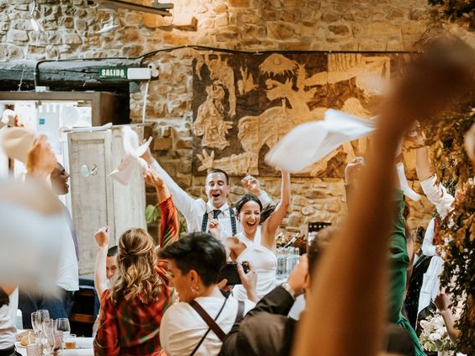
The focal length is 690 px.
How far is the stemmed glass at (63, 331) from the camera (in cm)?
400.8
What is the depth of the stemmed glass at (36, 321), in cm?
395.3
